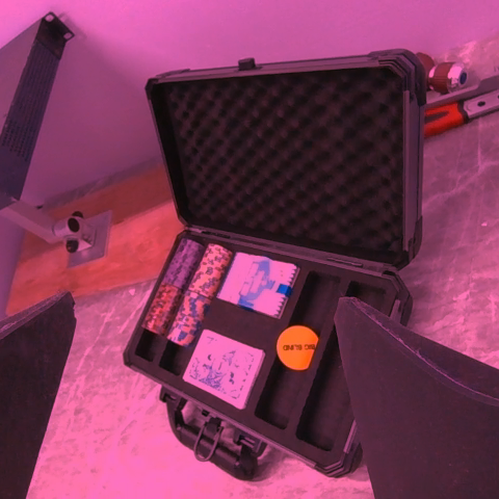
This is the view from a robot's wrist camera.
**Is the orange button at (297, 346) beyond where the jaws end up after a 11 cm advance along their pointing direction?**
Yes

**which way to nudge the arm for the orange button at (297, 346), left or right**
right

